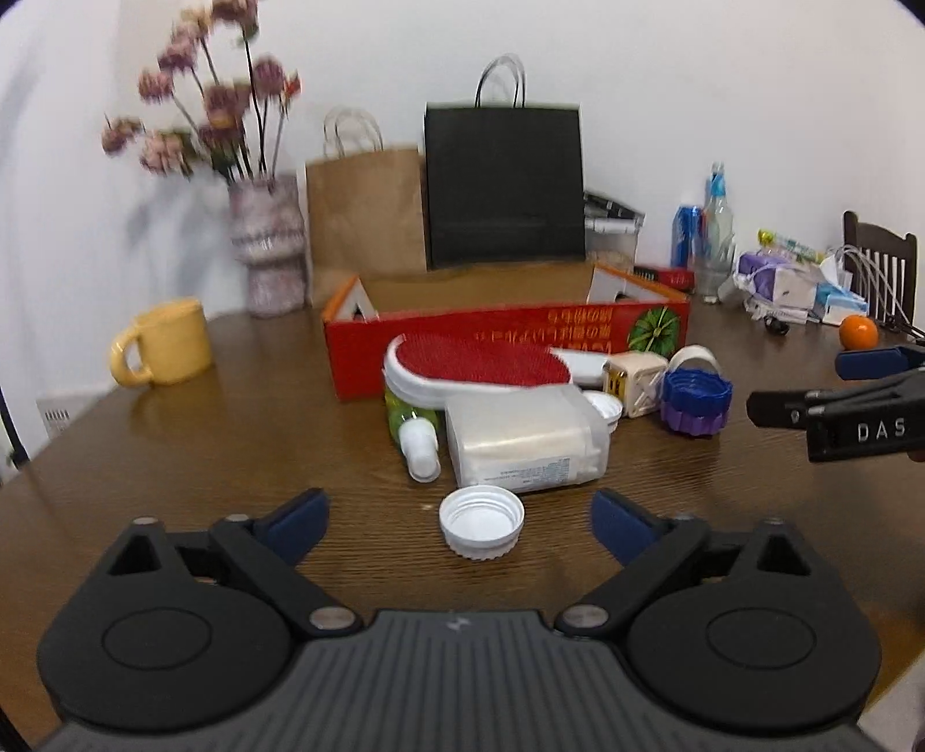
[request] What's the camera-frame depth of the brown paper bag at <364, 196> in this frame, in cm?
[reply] 66.0 centimeters
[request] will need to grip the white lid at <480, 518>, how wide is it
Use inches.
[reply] 1.5 inches
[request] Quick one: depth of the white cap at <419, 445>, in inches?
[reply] 9.6 inches
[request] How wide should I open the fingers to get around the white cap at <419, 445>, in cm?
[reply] 2.0 centimeters
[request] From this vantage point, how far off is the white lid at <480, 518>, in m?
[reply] 0.197 meters
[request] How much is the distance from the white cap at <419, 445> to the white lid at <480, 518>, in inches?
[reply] 2.5 inches
